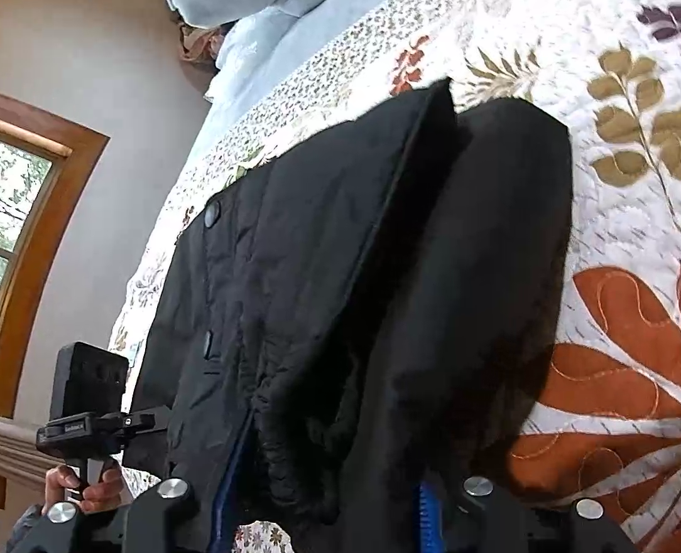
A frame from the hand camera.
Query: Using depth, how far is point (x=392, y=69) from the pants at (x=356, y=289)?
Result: 31.8 cm.
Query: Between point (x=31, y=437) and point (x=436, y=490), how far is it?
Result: 147.1 cm.
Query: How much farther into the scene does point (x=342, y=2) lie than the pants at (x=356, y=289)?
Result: 49.0 cm.
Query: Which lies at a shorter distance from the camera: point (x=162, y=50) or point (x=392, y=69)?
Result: Point (x=392, y=69).
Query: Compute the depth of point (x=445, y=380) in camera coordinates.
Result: 10.6 cm.
